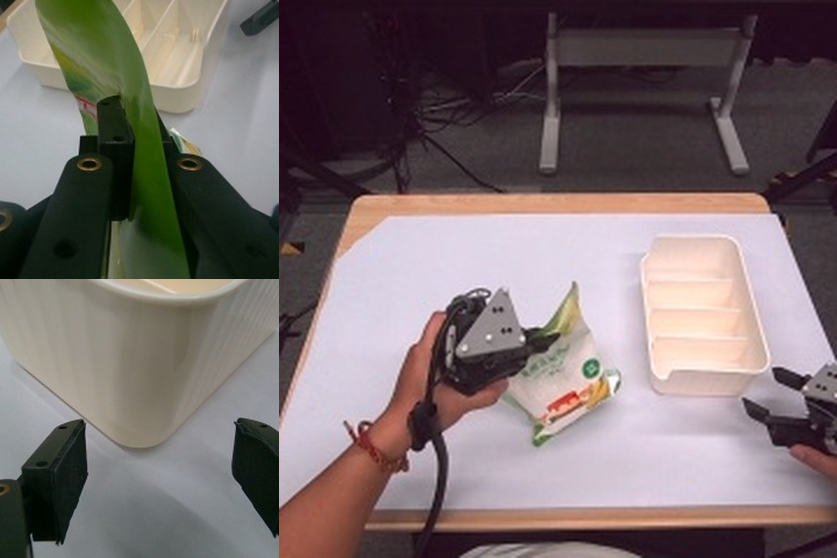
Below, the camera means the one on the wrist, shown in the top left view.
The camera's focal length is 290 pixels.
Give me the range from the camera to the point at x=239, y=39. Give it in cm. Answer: Maybe 38.4 centimetres.
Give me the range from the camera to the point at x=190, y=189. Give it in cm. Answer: Maybe 7.1 centimetres.
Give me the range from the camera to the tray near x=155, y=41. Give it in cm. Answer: Maybe 32.6 centimetres.
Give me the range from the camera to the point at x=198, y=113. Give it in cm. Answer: Maybe 32.2 centimetres.
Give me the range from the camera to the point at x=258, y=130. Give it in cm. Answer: Maybe 30.0 centimetres.
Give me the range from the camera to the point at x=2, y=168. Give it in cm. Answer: Maybe 30.9 centimetres.
